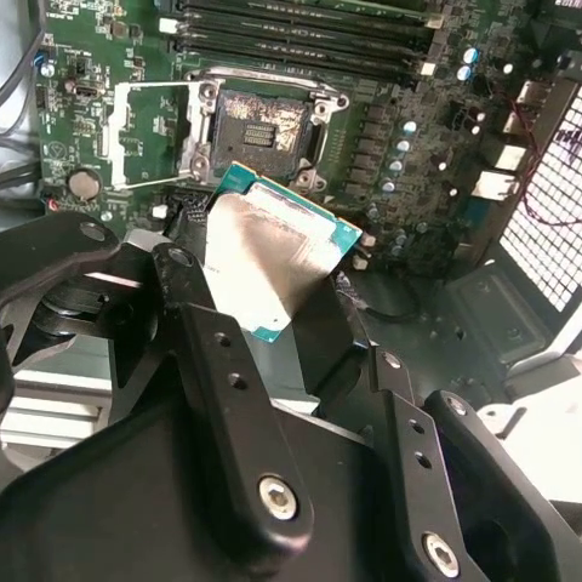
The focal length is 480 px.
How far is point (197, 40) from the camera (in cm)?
27.8
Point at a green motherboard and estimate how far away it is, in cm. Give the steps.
Position in the image: (360, 103)
Opposite edges: (41, 138), (507, 138)
Apparent span = 507 − 41 = 466 px
Physical span ≈ 29.4 cm
Depth = focal length × physical span ÷ apparent span = 480 × 29.4 ÷ 466 = 30.3 cm
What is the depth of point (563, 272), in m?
0.254
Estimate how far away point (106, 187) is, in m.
0.335
